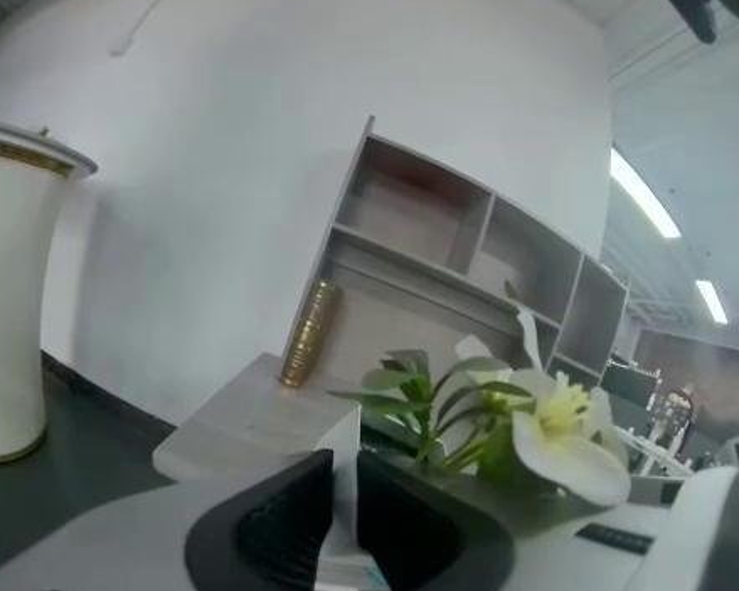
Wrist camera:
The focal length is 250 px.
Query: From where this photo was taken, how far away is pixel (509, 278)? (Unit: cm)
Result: Around 69.9 centimeters.
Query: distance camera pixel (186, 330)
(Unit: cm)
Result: It's roughly 58.8 centimeters from the lens.
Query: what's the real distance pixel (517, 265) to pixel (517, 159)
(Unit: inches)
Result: Approximately 13.2 inches.
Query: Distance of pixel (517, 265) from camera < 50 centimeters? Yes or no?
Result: No
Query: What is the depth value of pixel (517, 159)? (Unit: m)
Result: Approximately 0.712 meters.
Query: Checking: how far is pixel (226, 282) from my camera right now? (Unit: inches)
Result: I'd estimate 23.8 inches.
